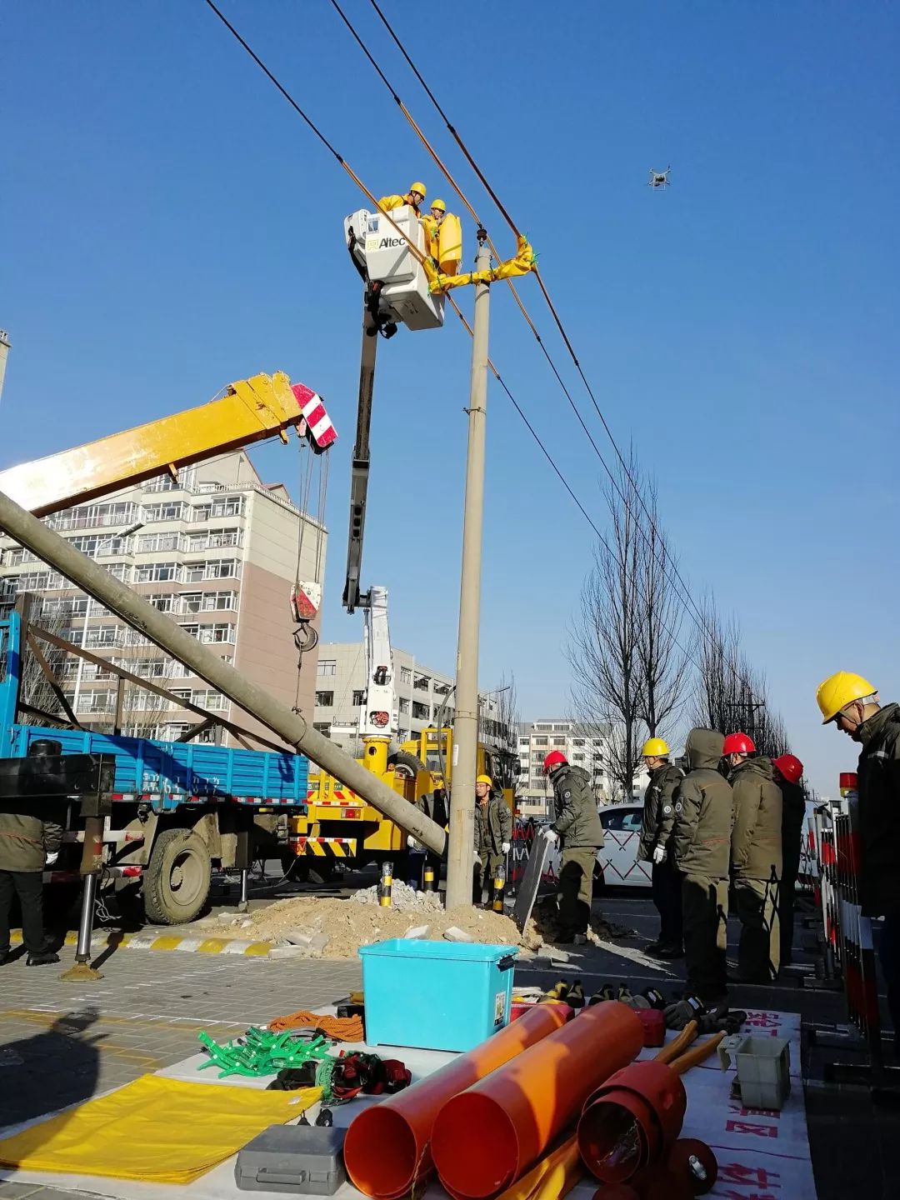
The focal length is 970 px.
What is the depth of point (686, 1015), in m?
5.957
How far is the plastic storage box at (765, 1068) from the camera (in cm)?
450.0
